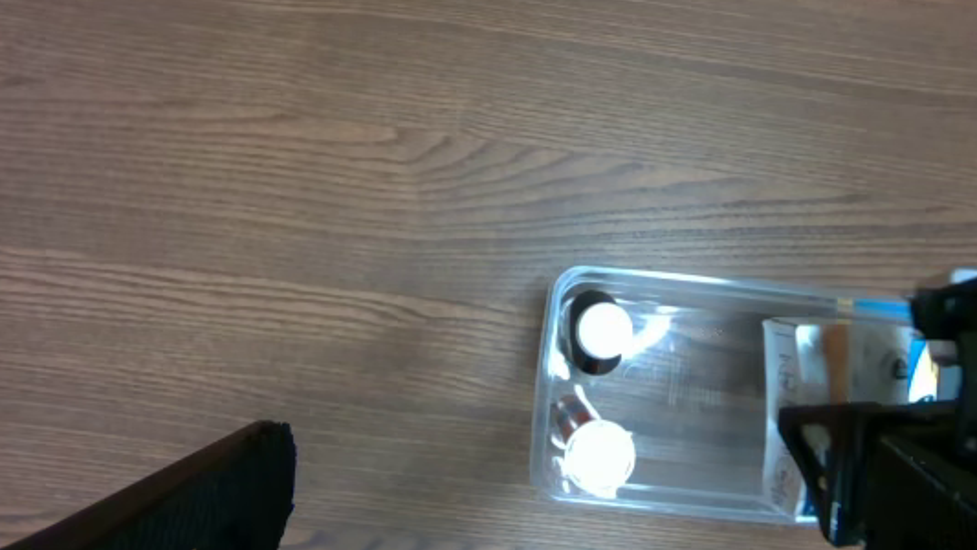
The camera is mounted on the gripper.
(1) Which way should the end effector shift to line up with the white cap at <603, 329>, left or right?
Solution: right
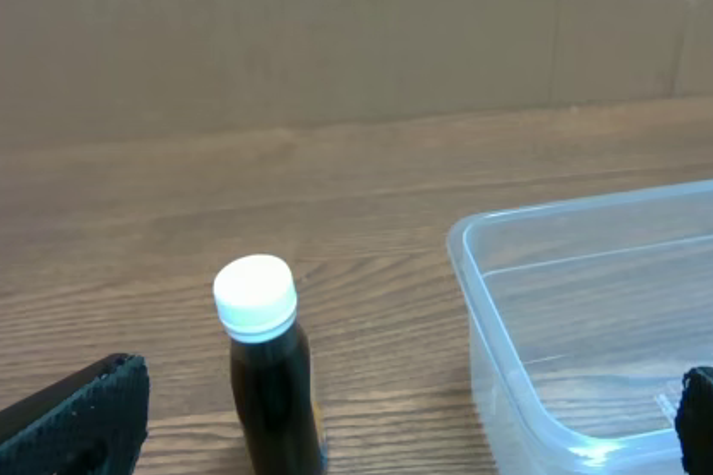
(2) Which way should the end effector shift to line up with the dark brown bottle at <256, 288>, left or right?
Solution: left
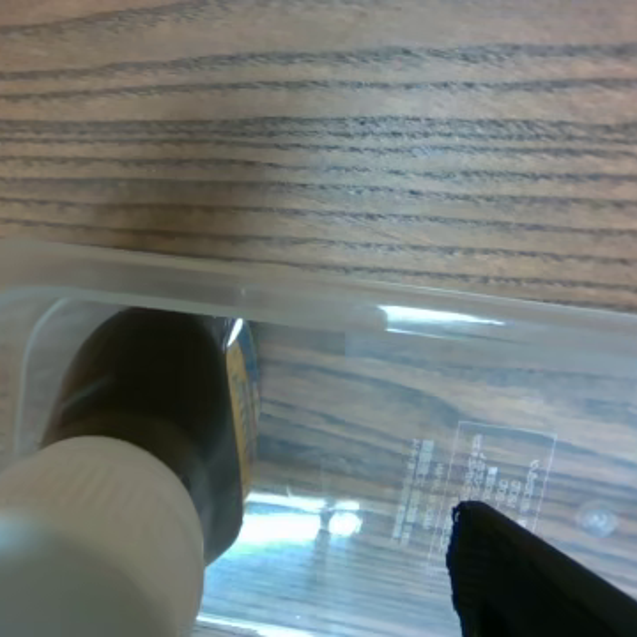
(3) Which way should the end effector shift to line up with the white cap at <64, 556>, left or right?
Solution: left
